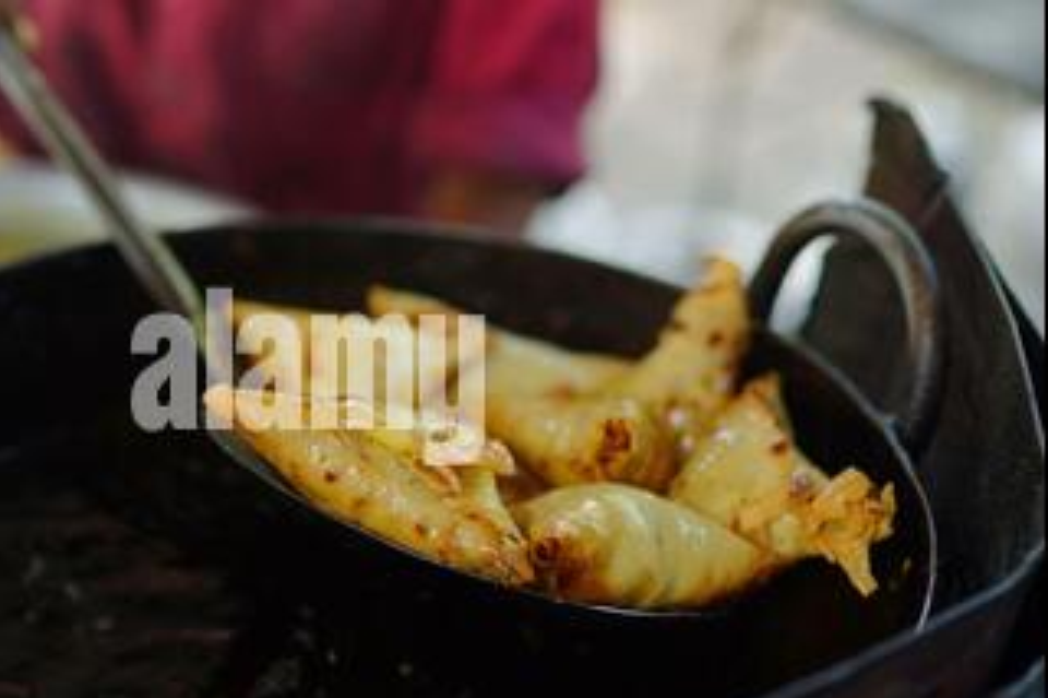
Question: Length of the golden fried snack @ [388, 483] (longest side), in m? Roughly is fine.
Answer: 0.10m

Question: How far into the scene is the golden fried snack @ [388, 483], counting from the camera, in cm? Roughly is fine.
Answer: 60cm

